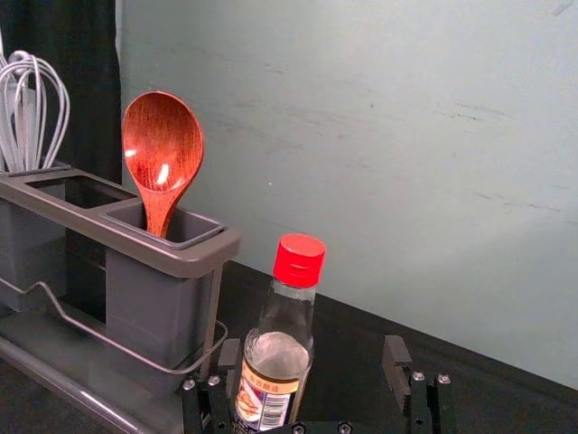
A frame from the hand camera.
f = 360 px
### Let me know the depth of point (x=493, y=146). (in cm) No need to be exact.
62 cm

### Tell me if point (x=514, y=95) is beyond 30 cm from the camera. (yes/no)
Yes

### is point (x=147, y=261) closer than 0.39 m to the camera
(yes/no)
Yes

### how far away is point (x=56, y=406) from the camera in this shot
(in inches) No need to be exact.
10 in

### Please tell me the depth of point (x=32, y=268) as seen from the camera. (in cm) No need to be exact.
28 cm

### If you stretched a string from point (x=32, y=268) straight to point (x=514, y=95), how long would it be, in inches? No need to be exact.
28 in

